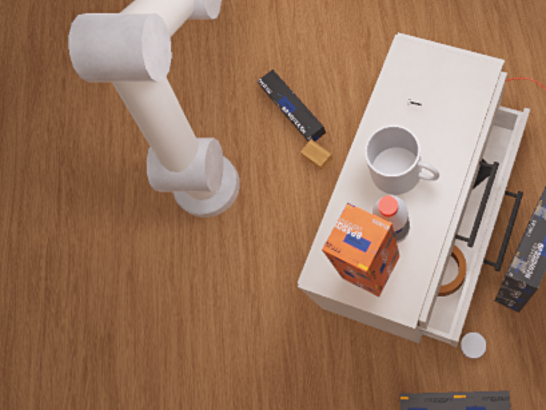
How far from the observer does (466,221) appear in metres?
1.31

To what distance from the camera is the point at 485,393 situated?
1183 mm

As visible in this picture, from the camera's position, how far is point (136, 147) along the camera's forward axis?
1558mm

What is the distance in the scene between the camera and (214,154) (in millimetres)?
1337

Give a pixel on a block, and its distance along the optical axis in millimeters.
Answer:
(317, 155), 1412 millimeters

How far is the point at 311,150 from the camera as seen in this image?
141.9cm

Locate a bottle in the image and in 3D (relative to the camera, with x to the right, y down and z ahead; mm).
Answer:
(394,214), at (186, 14, 985)

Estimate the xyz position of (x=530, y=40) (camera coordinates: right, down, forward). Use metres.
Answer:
(0.585, -0.375, 1.405)

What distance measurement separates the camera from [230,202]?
1.44m

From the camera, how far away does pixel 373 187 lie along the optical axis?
1.13 meters

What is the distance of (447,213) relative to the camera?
108.7cm

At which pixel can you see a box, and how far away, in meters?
(362, 249), 0.893 meters

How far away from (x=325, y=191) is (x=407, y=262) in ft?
1.23

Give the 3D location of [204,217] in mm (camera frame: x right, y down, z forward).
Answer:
(-144, 25, 1454)
